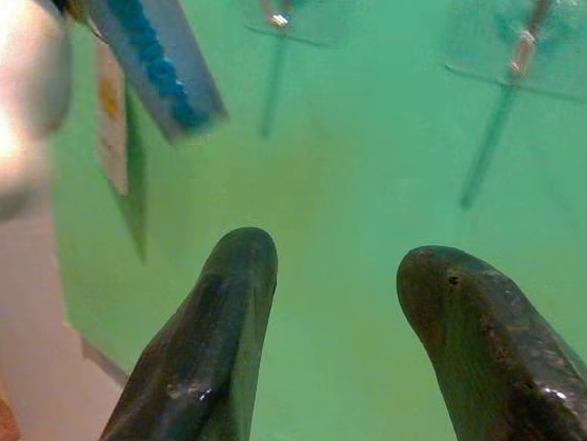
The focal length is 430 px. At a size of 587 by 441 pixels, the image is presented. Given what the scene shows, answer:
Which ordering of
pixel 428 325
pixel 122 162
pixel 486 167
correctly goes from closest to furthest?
pixel 428 325 < pixel 486 167 < pixel 122 162

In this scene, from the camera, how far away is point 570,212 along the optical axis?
0.415ft

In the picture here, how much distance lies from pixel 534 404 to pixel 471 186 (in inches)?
3.93

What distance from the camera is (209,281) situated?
2.83 inches

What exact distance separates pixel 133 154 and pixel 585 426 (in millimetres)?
238

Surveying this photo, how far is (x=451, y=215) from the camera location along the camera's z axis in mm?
151

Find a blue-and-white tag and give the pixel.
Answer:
(153,51)

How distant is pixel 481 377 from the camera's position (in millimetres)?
65

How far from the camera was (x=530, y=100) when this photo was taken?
124mm

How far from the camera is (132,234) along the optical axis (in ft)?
0.895

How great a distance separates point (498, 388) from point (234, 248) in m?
0.052

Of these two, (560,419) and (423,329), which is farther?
(423,329)

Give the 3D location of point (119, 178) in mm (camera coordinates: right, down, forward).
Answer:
(-103, -25, 257)

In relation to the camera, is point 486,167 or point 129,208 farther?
point 129,208

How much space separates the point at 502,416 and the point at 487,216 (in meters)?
0.095

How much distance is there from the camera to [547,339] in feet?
0.200

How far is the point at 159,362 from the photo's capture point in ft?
0.199

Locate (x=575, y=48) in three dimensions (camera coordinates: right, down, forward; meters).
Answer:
(0.078, -0.047, 0.114)
